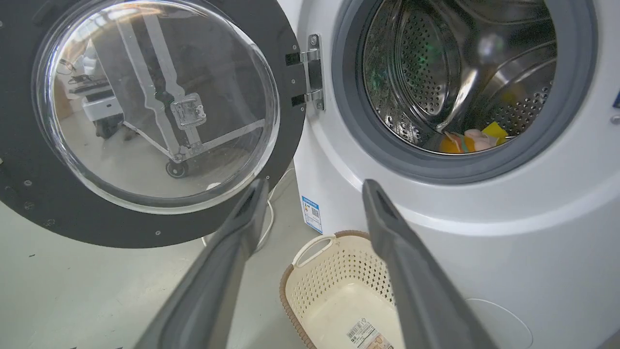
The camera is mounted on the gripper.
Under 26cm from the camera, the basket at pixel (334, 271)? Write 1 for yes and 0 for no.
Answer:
0
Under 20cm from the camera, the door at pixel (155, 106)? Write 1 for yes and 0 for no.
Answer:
0
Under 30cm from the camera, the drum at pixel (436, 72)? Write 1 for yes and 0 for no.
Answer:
0
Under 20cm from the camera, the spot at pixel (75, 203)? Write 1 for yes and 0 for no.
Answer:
0
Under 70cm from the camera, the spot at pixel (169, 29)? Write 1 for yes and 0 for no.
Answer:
1
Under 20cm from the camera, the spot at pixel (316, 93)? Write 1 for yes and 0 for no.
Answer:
0
